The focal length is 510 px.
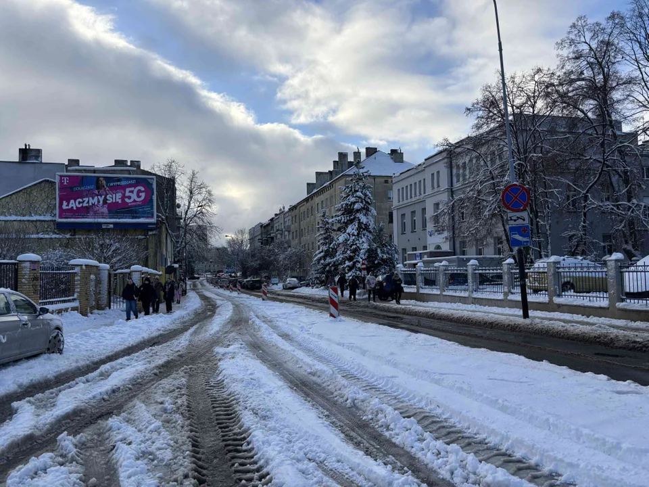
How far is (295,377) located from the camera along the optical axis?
8281 millimetres

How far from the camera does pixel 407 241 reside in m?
57.1

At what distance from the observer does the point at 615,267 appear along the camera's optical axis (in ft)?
52.7

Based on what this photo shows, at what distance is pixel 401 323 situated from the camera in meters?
17.0

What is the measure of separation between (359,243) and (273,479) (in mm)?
36138

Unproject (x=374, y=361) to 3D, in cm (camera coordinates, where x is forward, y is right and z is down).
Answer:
(927, 91, 214)

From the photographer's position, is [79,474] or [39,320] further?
[39,320]

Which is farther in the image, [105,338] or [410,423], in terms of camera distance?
[105,338]

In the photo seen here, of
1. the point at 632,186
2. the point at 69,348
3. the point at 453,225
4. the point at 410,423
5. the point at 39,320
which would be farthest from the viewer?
the point at 453,225

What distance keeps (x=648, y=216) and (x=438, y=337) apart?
69.3 feet

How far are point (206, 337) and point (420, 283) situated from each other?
17.5m

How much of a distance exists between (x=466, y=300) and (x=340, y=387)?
18.2 metres

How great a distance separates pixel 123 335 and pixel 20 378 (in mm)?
6318

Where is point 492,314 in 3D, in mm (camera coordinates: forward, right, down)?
(19000, 6245, 2626)

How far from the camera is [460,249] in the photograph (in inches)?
1845

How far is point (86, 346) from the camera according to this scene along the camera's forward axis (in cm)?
1241

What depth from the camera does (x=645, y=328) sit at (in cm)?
1377

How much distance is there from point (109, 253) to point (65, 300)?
15434 millimetres

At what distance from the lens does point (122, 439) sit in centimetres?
532

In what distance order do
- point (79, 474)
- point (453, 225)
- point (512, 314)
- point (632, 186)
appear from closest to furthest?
1. point (79, 474)
2. point (512, 314)
3. point (632, 186)
4. point (453, 225)

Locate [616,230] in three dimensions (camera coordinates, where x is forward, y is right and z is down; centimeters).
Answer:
(2886, 1651, -71)

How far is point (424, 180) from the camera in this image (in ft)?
174

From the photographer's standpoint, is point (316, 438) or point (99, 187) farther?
point (99, 187)
